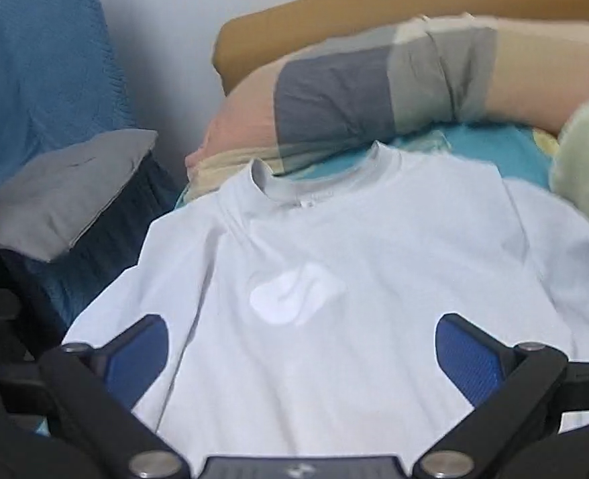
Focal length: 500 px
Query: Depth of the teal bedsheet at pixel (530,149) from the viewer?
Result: about 0.525 m
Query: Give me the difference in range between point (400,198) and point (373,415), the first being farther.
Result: about 0.183 m
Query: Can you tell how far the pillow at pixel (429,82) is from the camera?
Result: about 0.602 m
